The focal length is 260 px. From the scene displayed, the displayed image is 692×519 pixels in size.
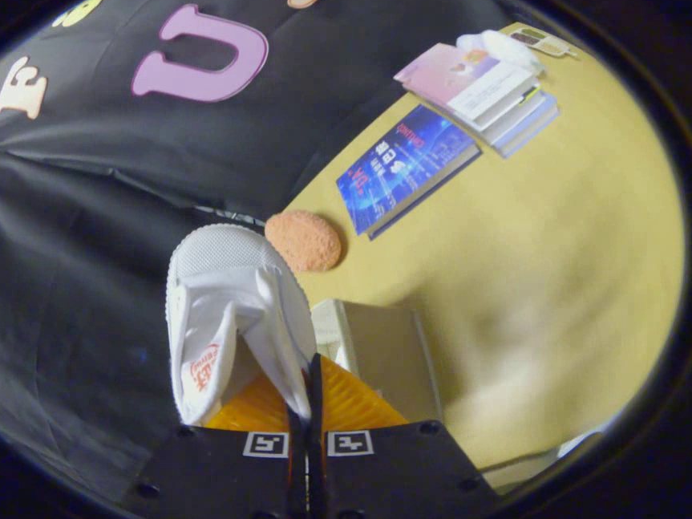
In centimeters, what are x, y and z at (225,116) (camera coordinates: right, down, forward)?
(-28.8, -42.1, 52.3)

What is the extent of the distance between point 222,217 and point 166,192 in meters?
0.21

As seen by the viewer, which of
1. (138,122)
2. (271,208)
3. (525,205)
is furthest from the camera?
(271,208)

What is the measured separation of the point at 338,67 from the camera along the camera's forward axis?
473 millimetres

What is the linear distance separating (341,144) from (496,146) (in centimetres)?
50.0

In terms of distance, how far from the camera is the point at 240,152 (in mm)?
627

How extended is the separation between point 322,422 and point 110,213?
77.5 cm

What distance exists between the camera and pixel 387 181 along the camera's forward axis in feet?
1.42

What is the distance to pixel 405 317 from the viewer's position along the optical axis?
33.7 cm

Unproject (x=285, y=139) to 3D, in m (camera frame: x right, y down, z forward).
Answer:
(-0.155, -0.379, 0.635)

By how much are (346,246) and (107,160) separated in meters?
0.73

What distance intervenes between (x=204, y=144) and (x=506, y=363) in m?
0.82

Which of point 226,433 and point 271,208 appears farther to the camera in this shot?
point 271,208

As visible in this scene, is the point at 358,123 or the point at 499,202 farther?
the point at 358,123

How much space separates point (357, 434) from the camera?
6.6 cm

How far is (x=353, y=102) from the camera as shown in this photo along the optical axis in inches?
22.87

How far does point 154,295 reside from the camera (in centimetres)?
50.8

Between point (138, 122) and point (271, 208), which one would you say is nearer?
point (138, 122)

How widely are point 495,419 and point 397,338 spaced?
7.52 inches

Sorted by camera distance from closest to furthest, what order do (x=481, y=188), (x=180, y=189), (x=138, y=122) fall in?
(x=481, y=188) → (x=138, y=122) → (x=180, y=189)

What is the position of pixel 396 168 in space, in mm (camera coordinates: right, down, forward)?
(91, -179, 424)

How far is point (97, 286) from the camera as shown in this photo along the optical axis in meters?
0.40

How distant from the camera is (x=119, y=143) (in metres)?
0.45
